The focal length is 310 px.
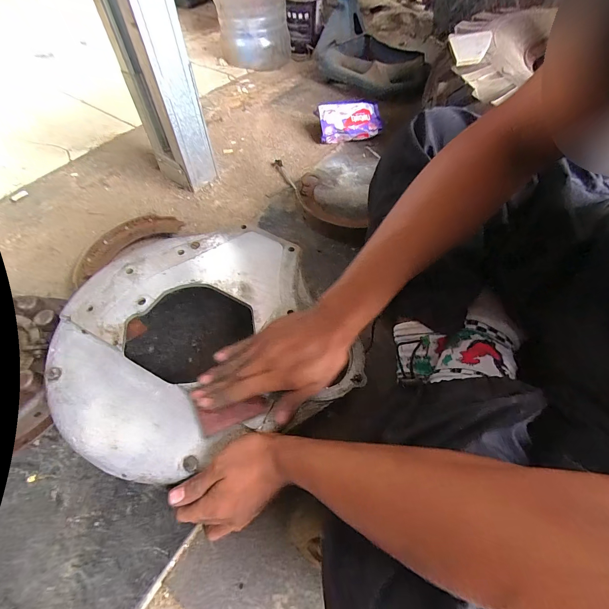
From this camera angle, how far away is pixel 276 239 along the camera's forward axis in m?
0.508

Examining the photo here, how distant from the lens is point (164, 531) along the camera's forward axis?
362 millimetres

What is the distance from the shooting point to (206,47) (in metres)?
1.149

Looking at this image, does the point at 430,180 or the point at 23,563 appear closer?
the point at 430,180

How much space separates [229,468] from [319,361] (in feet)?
0.457

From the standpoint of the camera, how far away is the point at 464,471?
19.3 centimetres

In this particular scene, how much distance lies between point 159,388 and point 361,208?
20.54 inches

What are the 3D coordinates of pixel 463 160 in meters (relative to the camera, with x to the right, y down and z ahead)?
(0.148, -0.134, 0.287)

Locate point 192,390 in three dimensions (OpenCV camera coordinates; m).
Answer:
(-0.133, 0.102, 0.364)

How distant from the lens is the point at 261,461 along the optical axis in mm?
311

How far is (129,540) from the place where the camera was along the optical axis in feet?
1.171

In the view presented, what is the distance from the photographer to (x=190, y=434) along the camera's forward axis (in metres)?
0.349

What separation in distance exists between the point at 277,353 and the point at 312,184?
18.04 inches

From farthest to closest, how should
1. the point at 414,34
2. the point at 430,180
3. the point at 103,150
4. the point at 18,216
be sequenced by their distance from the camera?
the point at 414,34, the point at 103,150, the point at 18,216, the point at 430,180

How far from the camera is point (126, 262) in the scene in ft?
1.494

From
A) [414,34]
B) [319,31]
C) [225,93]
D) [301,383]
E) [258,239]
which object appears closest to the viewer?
[301,383]

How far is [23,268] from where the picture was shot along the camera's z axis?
1.904 feet

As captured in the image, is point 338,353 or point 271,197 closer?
point 338,353

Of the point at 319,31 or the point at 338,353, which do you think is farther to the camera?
the point at 319,31

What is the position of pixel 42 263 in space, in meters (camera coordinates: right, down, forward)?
(-0.498, -0.078, 0.585)

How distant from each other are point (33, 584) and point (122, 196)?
0.663 metres

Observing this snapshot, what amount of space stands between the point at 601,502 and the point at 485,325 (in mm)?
272
